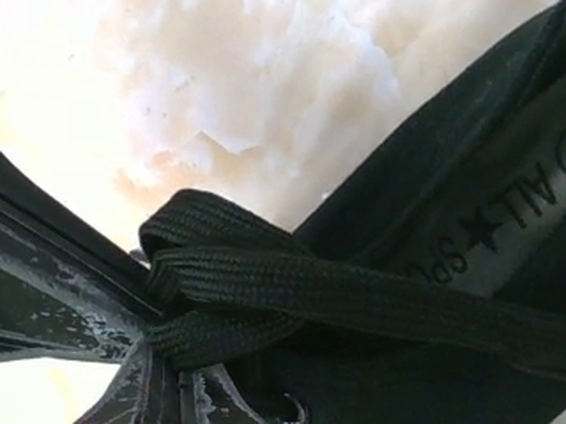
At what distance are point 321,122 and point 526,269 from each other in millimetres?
102

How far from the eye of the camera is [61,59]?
304 millimetres

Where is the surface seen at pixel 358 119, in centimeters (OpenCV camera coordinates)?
(2.0, -2.5, 21.7)

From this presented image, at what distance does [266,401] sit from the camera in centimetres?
15.3

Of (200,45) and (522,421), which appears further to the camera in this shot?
(200,45)

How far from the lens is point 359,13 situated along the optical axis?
0.709 ft

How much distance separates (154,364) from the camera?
12.2 centimetres

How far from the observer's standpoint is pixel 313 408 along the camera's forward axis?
0.504 feet

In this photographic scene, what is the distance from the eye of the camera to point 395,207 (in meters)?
0.158

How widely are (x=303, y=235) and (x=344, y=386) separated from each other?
3.9 cm

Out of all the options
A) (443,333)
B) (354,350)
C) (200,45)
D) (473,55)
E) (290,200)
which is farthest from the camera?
(200,45)

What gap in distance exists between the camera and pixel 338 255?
0.168 metres

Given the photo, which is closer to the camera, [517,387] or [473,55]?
[517,387]

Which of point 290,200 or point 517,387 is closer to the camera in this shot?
point 517,387

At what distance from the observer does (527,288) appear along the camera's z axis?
134 millimetres

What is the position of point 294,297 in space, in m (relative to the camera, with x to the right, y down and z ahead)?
(0.002, 0.014, 0.129)

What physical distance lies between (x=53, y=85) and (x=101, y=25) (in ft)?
0.120

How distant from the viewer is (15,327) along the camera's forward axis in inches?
5.91

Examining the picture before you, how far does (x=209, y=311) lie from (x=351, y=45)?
108 mm

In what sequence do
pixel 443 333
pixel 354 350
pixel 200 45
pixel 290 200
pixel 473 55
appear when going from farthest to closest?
pixel 200 45 → pixel 290 200 → pixel 473 55 → pixel 354 350 → pixel 443 333

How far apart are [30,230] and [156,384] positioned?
0.045 meters

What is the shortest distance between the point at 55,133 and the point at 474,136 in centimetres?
21.0

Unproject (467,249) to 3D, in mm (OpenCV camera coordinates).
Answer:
(34, 7, 147)
